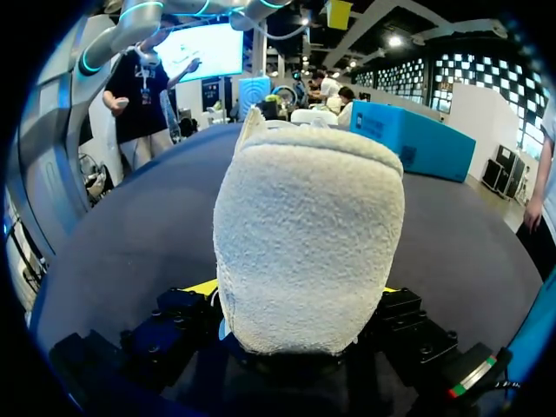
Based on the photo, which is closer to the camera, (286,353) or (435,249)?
(286,353)

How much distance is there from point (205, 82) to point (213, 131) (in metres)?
4.52

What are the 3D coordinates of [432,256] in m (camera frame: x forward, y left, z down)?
(0.157, -0.161, 0.049)

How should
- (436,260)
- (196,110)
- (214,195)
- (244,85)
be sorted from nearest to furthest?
(436,260) < (214,195) < (244,85) < (196,110)

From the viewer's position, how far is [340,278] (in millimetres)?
56

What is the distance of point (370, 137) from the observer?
0.45 metres

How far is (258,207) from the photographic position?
5.6cm

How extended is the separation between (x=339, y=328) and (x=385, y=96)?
684.3 cm

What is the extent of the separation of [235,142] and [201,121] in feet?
14.03

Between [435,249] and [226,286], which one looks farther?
[435,249]

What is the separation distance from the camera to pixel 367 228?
0.180 feet

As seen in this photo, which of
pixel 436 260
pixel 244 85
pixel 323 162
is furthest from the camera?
pixel 244 85

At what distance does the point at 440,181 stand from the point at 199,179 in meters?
0.54

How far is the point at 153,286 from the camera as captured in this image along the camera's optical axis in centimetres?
12.2

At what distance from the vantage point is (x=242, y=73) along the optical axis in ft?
4.67

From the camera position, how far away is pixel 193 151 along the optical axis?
433 millimetres

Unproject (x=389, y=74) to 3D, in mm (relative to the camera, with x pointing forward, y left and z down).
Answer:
(4351, -3531, -4952)

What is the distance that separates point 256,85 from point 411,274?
3.25m

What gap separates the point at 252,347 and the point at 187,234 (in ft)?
0.53

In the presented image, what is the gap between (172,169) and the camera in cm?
33.3

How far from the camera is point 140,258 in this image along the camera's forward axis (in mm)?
144

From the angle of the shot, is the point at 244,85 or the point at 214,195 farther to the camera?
the point at 244,85

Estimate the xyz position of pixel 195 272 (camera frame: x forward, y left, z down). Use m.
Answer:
(0.141, 0.084, 0.052)
